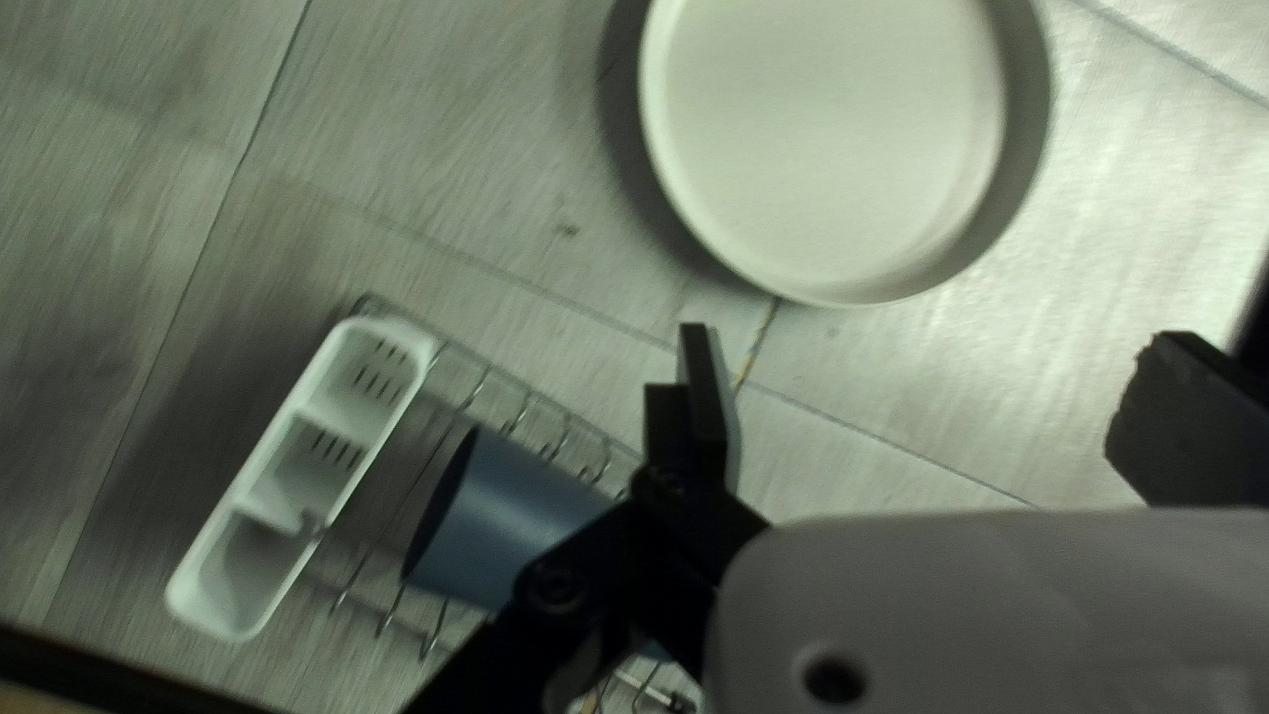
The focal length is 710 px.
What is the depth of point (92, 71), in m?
0.39
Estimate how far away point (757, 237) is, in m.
0.45
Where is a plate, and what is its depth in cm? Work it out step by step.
Pixel: (843, 112)
Edge pixels: (650, 153), (1041, 153)
Apparent size = 1041 - 650 = 391 px
Actual size ≈ 24.5 cm
Distance = focal length × actual size / apparent size = 710 × 24.5 / 391 = 44.5 cm
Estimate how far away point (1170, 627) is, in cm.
6.8
